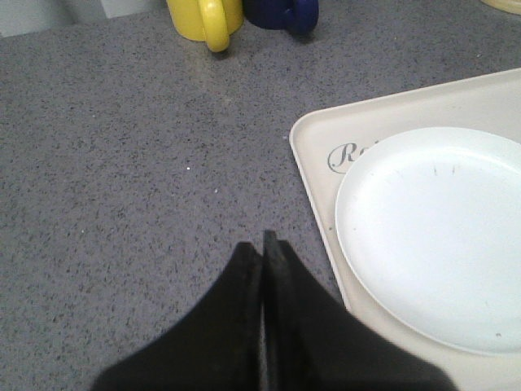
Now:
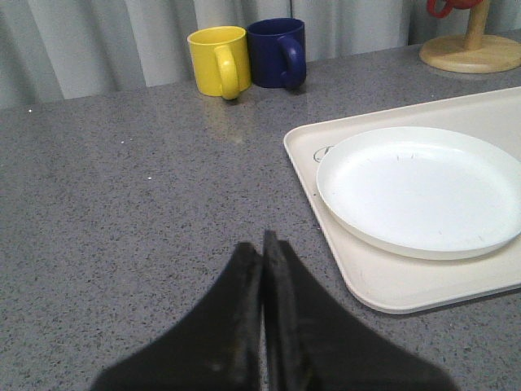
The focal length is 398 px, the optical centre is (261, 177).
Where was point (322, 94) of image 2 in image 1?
[337, 45]
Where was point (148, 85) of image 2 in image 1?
[109, 15]
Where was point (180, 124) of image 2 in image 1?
[155, 91]
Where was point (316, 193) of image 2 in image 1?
[332, 227]
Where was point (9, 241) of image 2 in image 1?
out of view
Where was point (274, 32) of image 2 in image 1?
out of view
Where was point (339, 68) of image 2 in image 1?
out of view
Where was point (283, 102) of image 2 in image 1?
[286, 56]
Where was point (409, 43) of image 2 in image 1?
out of view
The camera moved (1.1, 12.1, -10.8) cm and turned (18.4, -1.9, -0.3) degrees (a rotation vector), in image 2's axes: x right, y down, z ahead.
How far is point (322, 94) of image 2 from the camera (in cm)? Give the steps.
Same point in image 1: (337, 45)
Lens distortion: small
Without the rotation = (337, 45) rotated by (-18.4, 1.9, 0.3) degrees = (347, 177)
Parallax in y = 177 − 94 = 83 px
Pixels from centre = 177 − 177 = 0 px
Depth = (focal length × move down − pixels from centre × move ahead) ÷ parallax = (398 × 12.1 − 0 × (-10.8)) ÷ 83 = (4815.8 − 0) ÷ 83 = 4815.8 ÷ 83 = 58.0 cm
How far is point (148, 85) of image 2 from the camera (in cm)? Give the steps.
Same point in image 1: (109, 15)
Lens distortion: small
Without the rotation = (109, 15) rotated by (-18.4, 1.9, 0.3) degrees = (135, 151)
Parallax in y = 151 − 85 = 66 px
Pixels from centre = 151 − 177 = -26 px
Depth = (focal length × move down − pixels from centre × move ahead) ÷ parallax = (398 × 12.1 − (-26) × (-10.8)) ÷ 66 = (4815.8 − 280.8) ÷ 66 = 4535 ÷ 66 = 68.7 cm
